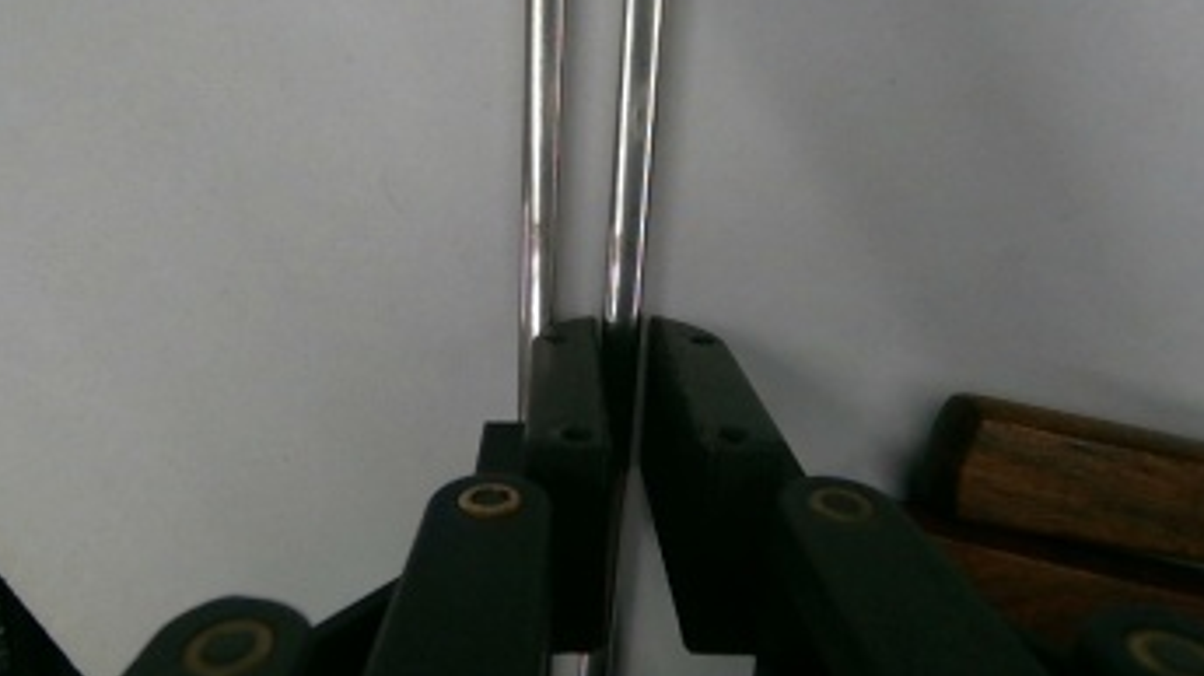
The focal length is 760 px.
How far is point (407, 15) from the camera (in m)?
0.098
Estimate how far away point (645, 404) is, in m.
0.088
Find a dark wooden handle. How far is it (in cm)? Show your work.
Pixel: (1044, 471)
Endpoints: (1102, 543), (1123, 429)
Apparent size = √((1123 − 1102)² + (543 − 429)²) = 116 px
True size ≈ 1.4 cm
Depth = focal length × true size / apparent size = 760 × 1.4 / 116 = 9.2 cm
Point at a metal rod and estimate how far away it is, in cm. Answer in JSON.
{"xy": [547, 33], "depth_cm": 9.7}
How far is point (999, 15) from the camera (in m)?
0.093
